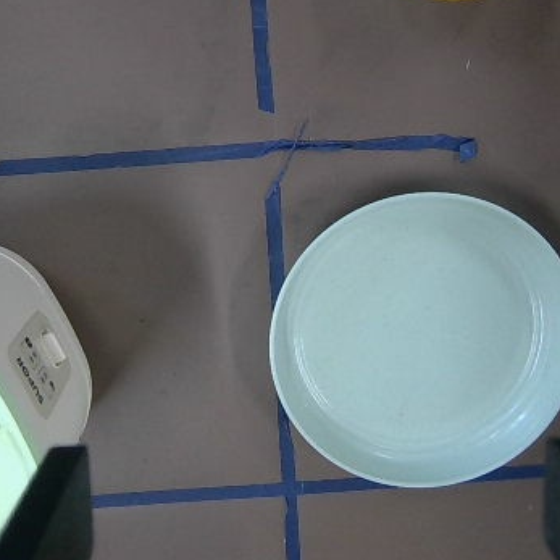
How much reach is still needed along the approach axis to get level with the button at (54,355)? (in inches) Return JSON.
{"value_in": 10.0}
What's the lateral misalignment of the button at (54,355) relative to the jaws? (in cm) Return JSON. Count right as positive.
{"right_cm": -12.7}
